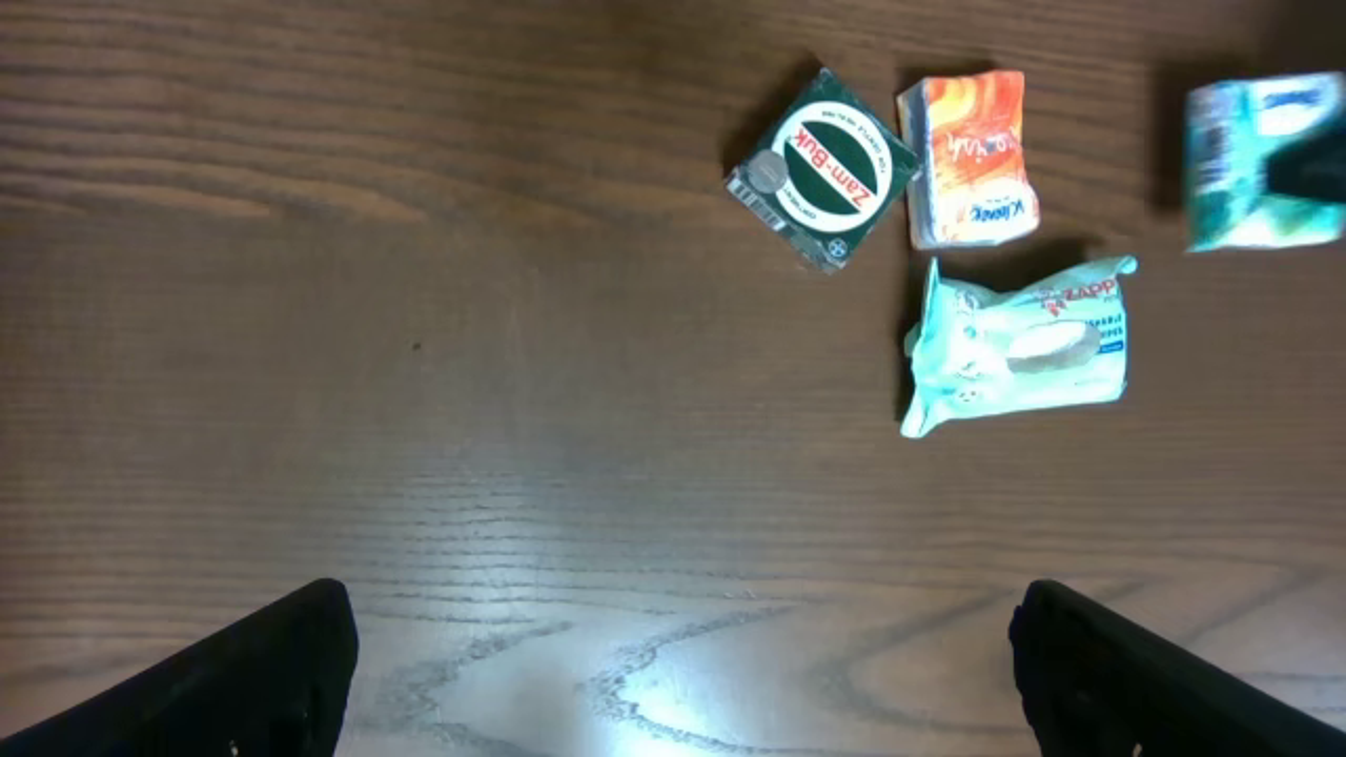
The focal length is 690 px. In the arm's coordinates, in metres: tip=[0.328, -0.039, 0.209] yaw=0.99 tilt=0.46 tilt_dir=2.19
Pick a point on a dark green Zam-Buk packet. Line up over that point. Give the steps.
Dark green Zam-Buk packet: pixel (829, 169)
Spot straight below the gripper: (590, 440)
Offset right in the image ≈ 0.101 m
Offset up in the image ≈ 0.121 m
Image right, in the arm's axes = (cos(yaw), sin(yaw)) = (cos(0.99), sin(0.99)) = (0.549, 0.836)
Image up, in the arm's axes = (-sin(yaw), cos(yaw)) = (-0.836, 0.549)
Move = offset right · image right + offset up · image up = 0.101 · (0.549, 0.836) + 0.121 · (-0.836, 0.549) = (-0.046, 0.151) m
Goal = tip + move = (0.328, -0.039) + (-0.046, 0.151) = (0.282, 0.112) m
Length of the move = √((-0.046)² + 0.151²) = 0.158 m
Lined up to begin with (within 0.02 m)? 0.158 ≥ 0.02, so no
